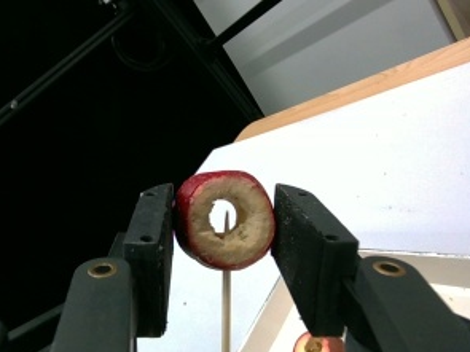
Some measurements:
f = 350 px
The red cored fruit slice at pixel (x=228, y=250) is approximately 0.024 m in width.
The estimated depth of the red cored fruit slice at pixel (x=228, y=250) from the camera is 0.083 m.
